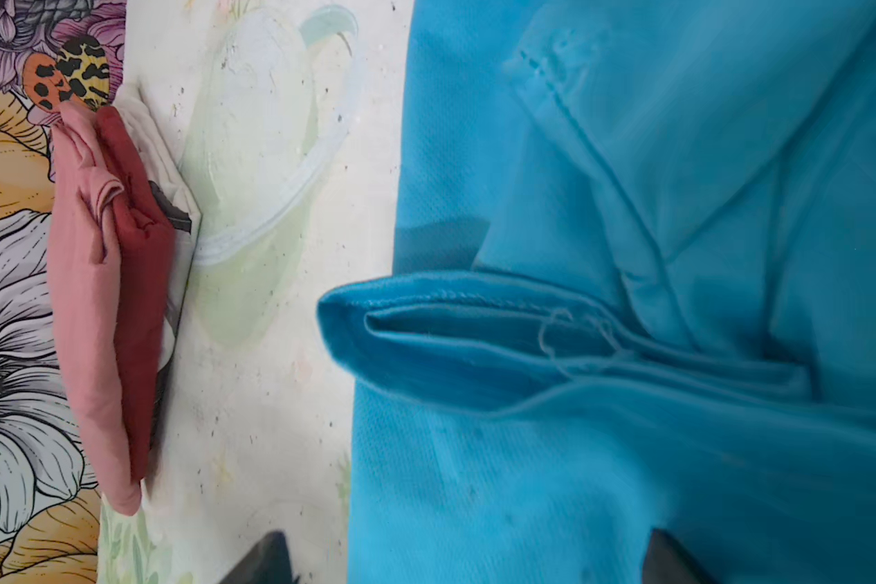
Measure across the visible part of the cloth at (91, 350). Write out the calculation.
Physical size ≈ 29.8 cm
Endpoints: (77, 103), (100, 487)
Apparent size = √((100 - 77)² + (487 - 103)²) = 385 px
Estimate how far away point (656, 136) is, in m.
0.09
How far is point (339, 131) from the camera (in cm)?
21.6
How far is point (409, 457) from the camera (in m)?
0.14
